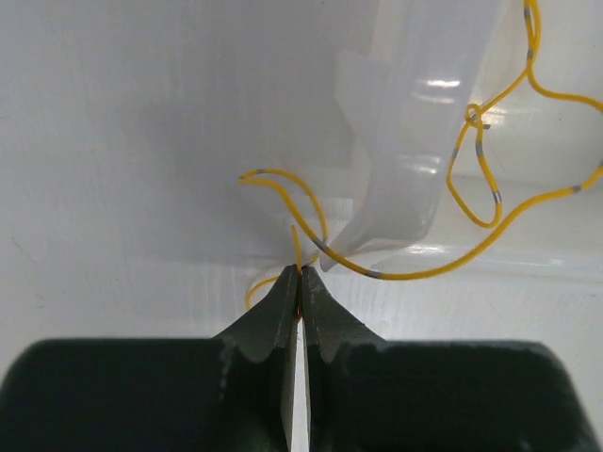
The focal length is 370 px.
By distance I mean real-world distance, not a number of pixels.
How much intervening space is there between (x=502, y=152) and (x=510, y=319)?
0.265ft

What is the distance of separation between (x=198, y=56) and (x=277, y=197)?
0.173 ft

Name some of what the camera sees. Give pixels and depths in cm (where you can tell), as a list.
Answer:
- tray wall [406,141]: 12.6 cm
- thin yellow-tan cable [406,276]

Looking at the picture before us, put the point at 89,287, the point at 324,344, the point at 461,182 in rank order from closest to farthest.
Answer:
1. the point at 324,344
2. the point at 461,182
3. the point at 89,287

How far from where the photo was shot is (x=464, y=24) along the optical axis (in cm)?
11.0

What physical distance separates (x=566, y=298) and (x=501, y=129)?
0.087 metres

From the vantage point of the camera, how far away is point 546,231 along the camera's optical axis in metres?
0.143

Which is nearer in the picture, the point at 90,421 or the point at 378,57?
the point at 90,421

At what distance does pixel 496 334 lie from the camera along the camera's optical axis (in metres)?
0.170

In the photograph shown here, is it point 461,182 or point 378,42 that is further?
point 461,182

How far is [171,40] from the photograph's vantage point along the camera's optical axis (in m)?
0.112

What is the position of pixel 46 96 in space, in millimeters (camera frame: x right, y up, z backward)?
(-85, 45, -120)

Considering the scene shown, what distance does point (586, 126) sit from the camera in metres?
0.124

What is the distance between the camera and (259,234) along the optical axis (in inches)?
5.69

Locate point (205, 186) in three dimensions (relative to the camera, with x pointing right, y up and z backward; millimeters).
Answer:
(-36, 16, -135)

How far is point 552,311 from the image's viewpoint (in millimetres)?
164

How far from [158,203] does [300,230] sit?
0.054 m

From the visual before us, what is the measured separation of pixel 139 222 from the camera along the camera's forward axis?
14.2 cm
